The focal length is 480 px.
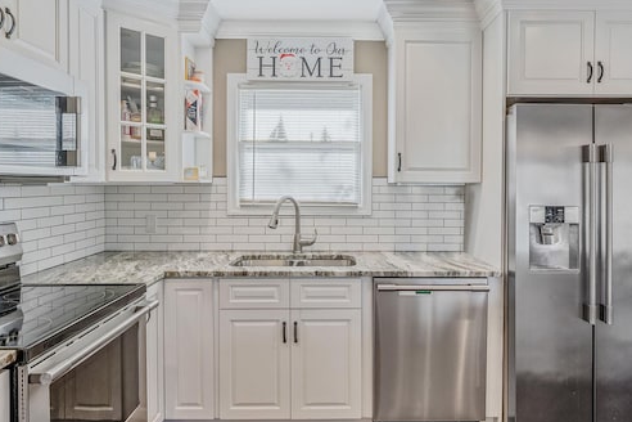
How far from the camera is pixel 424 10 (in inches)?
108

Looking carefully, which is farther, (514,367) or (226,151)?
(226,151)

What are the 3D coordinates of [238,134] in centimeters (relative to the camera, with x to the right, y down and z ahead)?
(-51, -51, 319)

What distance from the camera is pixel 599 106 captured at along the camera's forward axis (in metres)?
2.28

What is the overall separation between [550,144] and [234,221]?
1.97 m

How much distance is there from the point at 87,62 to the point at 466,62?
2067 mm

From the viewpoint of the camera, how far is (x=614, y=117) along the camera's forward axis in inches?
89.9

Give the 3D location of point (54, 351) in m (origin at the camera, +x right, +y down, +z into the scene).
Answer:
(-0.81, 0.44, 1.55)

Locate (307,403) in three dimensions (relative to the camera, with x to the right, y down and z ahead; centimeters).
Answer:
(-4, 102, 260)

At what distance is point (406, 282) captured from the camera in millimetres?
2525

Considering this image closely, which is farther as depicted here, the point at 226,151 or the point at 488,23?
the point at 226,151

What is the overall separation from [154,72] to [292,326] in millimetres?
1619

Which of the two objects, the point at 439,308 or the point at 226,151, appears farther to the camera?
the point at 226,151

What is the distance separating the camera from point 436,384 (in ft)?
8.39

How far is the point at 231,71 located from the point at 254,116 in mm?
327

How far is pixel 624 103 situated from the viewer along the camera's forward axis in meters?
2.54

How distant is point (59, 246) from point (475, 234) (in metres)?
2.41

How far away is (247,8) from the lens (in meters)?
2.85

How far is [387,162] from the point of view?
10.4ft

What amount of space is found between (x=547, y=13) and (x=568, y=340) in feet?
5.48

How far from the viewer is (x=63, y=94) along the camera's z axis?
185 centimetres
